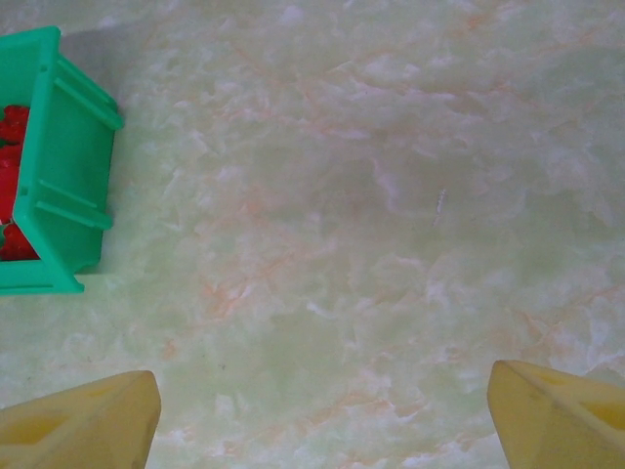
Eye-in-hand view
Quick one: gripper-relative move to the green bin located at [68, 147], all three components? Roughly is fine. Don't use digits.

left by eighteen centimetres, up by two centimetres, forward by twenty centimetres

